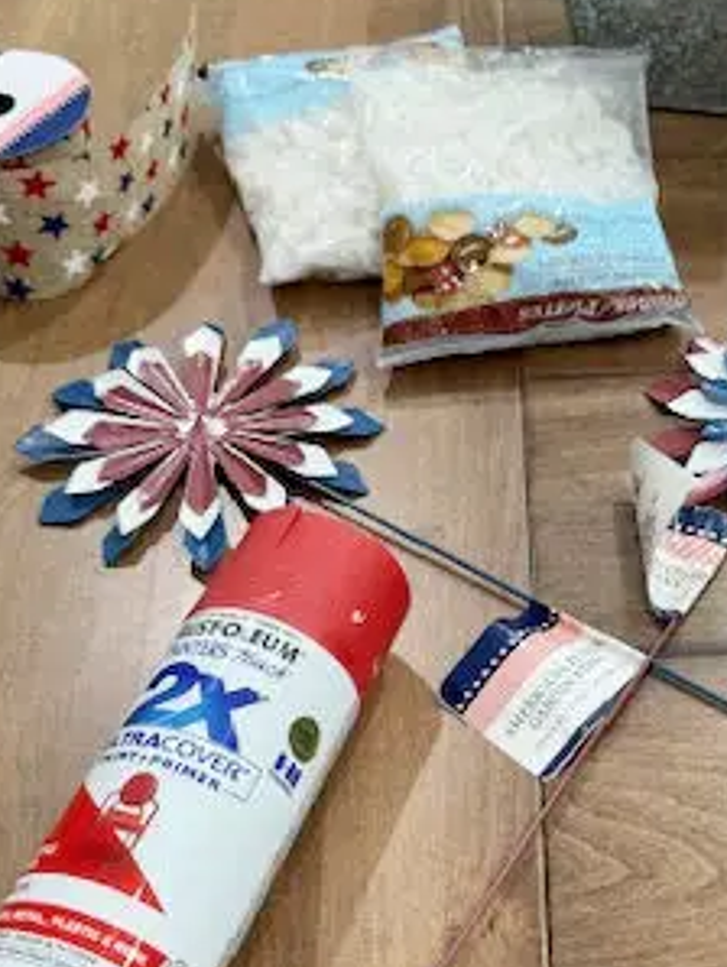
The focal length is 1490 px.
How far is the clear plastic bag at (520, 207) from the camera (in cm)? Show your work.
Endpoints: (378, 315), (680, 274)
Actual span ~ 15.3 cm
Span in the image = sqrt((680 - 378)**2 + (315 - 274)**2) = 305 px
Depth = focal length * actual span / span in the image = 1490 * 15.3 / 305 = 74.7 cm
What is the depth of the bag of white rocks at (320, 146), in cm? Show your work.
Endpoints: (339, 48), (338, 281)
Actual span ~ 12.8 cm
Span in the image = sqrt((339 - 338)**2 + (281 - 48)**2) = 233 px
Depth = focal length * actual span / span in the image = 1490 * 12.8 / 233 = 81.9 cm
